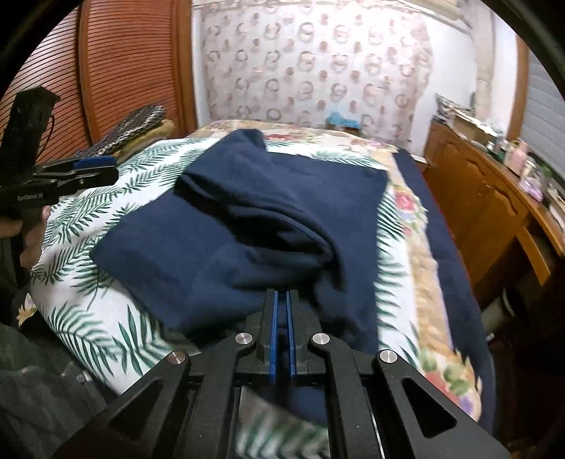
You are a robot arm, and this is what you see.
* **closest to lens, the point at 320,100 or the point at 151,156:** The point at 151,156.
* **the point at 455,198 depth:** 1.2 meters.
* **the point at 314,95 depth:** 1.7 meters.
* **the point at 337,74 distance from lens:** 1.5 meters.
* **camera range to the point at 130,195:** 0.3 meters.
